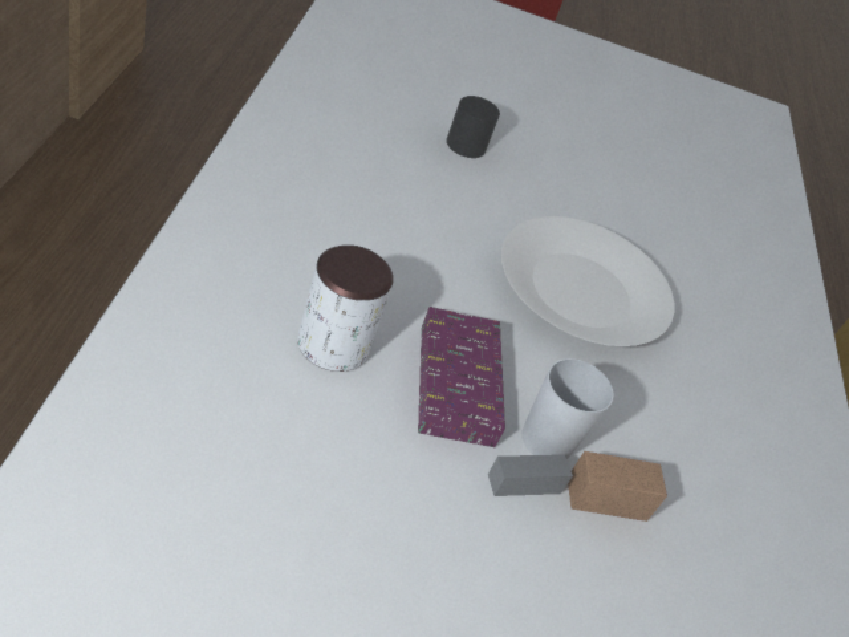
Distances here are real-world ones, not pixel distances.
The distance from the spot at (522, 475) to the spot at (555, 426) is 58 millimetres.
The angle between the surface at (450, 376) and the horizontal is 0°.
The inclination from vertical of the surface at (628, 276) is 68°.
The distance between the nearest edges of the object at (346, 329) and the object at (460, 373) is 55 millimetres.
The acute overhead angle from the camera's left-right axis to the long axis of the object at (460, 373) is 89°.
